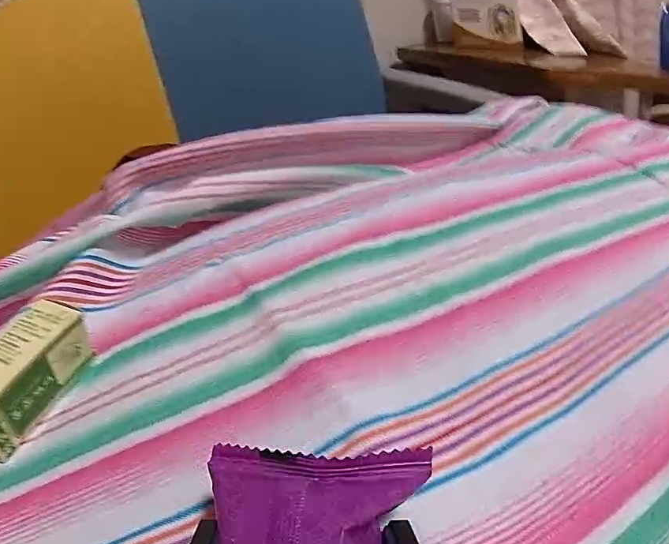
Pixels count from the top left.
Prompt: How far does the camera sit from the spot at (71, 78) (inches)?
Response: 26.8 inches

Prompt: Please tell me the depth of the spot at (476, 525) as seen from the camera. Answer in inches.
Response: 4.7 inches

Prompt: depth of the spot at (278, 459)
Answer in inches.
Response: 4.5 inches

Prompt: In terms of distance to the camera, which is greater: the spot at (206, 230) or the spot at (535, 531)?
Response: the spot at (206, 230)

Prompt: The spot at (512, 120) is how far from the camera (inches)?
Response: 20.6 inches

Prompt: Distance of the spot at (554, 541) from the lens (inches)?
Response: 4.4 inches

